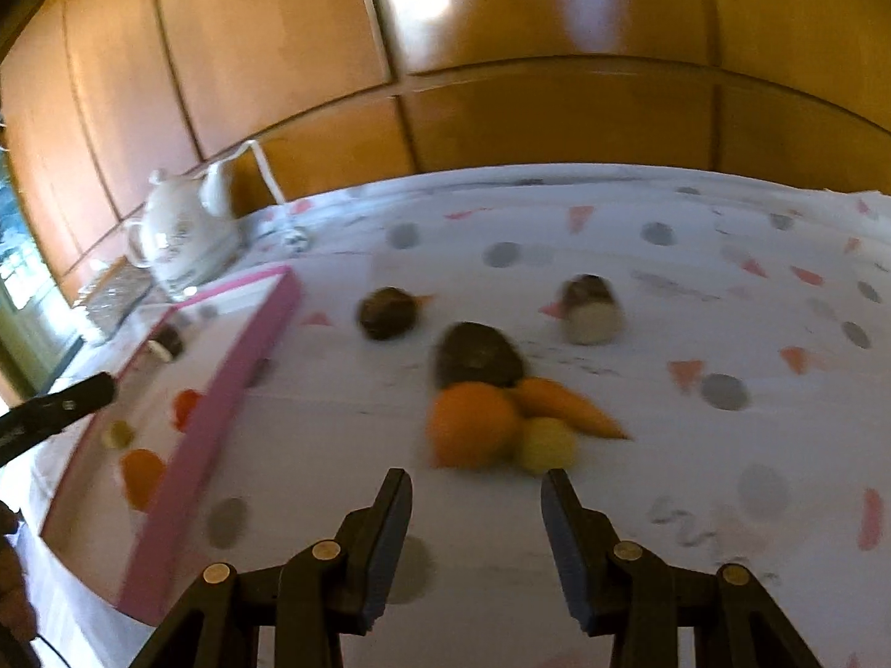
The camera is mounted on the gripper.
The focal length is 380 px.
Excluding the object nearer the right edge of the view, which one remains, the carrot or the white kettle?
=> The white kettle.
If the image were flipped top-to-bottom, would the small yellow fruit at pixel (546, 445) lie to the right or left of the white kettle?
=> Right.
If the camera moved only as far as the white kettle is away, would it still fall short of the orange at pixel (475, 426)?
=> No.
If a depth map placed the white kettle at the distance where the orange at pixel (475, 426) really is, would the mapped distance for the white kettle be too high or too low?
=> Too low.
